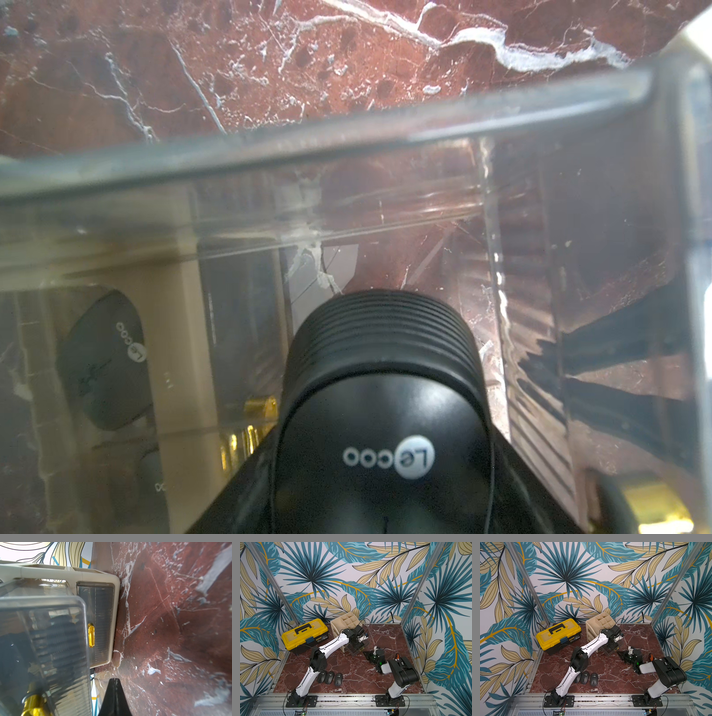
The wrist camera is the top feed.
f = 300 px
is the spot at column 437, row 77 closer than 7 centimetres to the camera No
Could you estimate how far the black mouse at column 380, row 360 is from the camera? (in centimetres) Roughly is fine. 7 centimetres
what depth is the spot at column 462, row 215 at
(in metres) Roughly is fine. 0.17 metres
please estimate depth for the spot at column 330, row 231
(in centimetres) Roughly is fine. 19 centimetres
